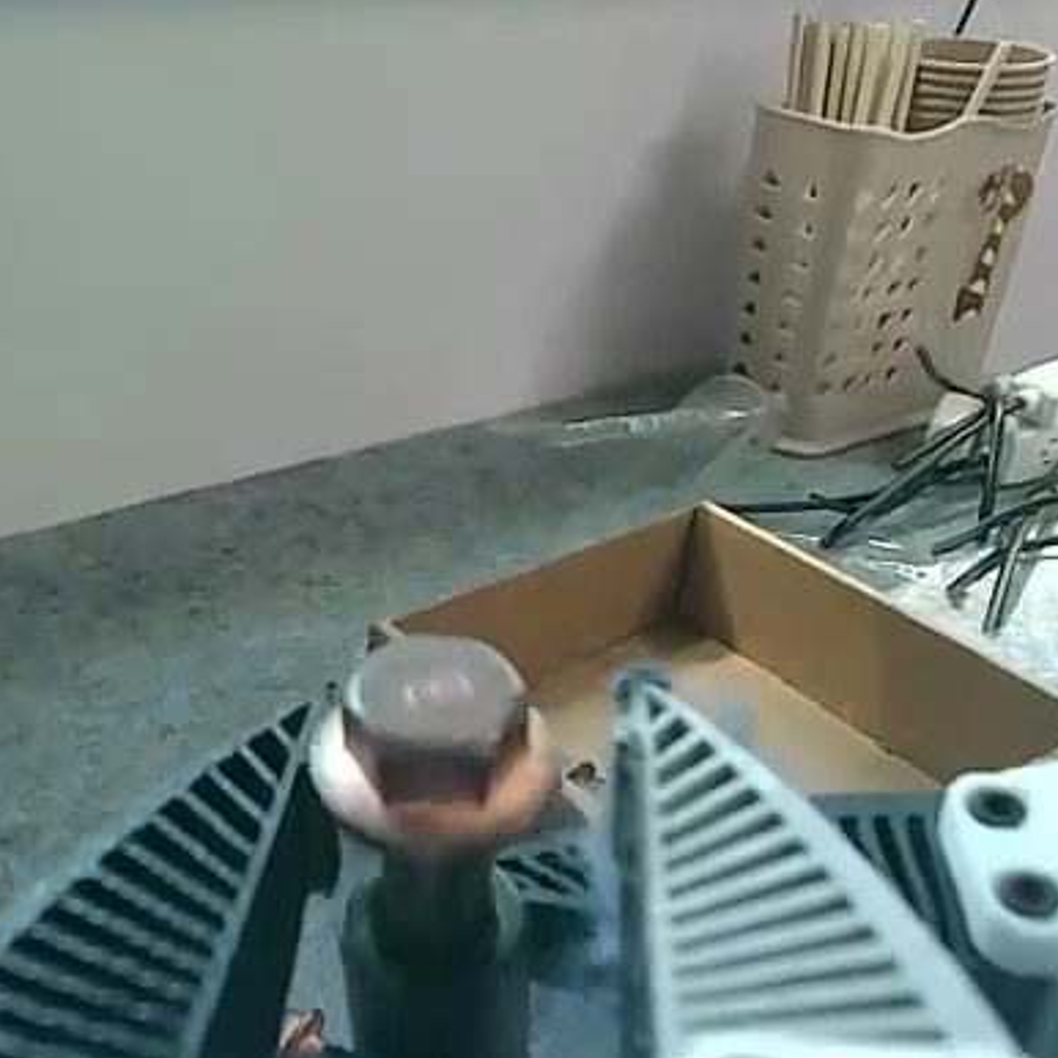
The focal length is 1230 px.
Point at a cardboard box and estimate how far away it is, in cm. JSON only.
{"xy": [862, 692], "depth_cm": 42.0}
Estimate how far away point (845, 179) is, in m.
0.566
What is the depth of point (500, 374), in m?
0.643
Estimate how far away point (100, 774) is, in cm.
39.6
